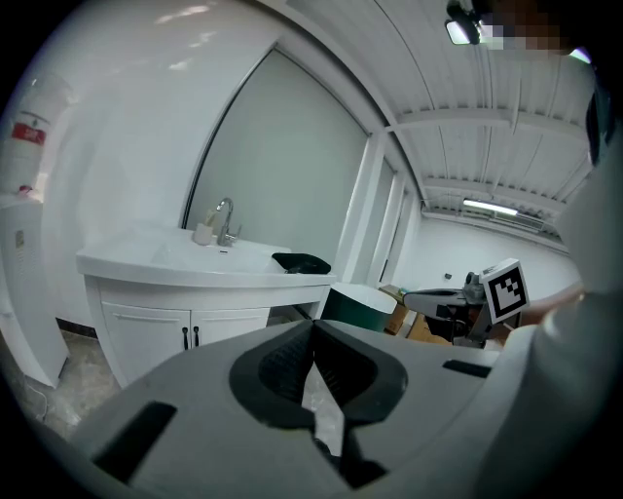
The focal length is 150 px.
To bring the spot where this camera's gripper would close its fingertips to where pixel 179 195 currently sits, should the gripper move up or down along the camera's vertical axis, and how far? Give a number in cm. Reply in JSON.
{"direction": "up", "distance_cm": 32.9}

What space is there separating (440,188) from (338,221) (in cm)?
262.7

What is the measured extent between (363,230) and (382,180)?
1041 mm

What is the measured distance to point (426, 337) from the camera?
137.3cm

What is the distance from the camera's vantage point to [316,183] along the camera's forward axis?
52.30 inches

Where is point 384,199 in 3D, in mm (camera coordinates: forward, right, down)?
(2221, 1215, -815)

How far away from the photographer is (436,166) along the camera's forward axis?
2.010 metres

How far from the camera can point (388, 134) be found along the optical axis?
166.6cm

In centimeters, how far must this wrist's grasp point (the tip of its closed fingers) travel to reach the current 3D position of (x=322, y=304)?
71.6

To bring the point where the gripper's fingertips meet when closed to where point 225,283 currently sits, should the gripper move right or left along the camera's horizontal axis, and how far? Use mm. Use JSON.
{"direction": "left", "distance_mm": 263}

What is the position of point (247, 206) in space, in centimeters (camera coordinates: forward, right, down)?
(97.8, -44.5, -30.1)

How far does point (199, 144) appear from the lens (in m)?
0.574

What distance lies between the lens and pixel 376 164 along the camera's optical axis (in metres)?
1.636

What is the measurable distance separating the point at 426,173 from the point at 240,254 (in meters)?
3.536

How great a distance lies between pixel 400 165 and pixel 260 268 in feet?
8.993

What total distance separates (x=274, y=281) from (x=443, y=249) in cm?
441.9

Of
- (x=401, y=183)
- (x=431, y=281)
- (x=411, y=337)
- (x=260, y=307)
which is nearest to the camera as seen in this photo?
(x=260, y=307)

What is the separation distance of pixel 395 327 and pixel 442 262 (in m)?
2.770

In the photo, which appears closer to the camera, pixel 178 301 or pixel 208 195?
pixel 178 301

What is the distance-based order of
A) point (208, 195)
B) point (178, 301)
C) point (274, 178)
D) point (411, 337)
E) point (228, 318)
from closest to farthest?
point (178, 301), point (228, 318), point (208, 195), point (274, 178), point (411, 337)

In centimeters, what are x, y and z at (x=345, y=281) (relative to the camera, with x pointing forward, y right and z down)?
(174.5, 42.2, 39.9)

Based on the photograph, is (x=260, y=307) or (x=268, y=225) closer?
(x=260, y=307)

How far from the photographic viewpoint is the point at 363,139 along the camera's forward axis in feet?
5.396

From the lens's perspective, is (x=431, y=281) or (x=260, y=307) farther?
(x=431, y=281)

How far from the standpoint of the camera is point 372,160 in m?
1.618

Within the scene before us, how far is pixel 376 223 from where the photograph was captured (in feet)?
7.201

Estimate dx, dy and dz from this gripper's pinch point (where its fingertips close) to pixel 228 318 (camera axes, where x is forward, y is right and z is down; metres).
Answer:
(0.340, -0.296, 0.192)
